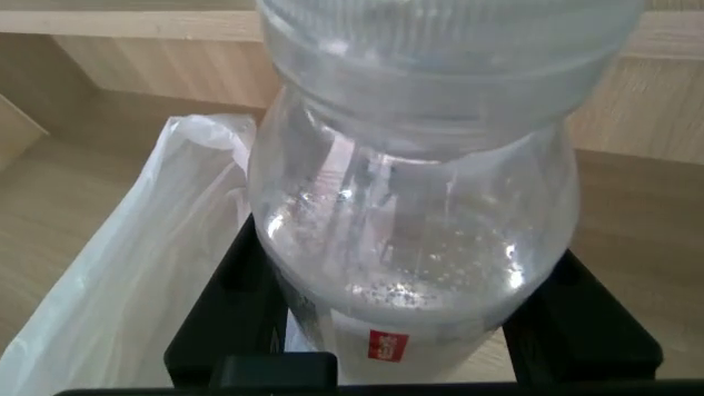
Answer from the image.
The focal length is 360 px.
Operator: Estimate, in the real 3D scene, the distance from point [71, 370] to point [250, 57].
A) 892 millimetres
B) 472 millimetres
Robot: B
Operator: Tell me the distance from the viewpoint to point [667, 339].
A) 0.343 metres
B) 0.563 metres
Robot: A
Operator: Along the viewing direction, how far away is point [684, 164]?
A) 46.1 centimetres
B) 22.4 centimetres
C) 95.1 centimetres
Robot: A
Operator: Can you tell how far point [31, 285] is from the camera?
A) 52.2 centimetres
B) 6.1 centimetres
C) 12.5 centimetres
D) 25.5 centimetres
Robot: A
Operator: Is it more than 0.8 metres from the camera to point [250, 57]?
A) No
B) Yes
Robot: A
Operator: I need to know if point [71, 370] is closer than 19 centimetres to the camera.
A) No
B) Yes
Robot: A
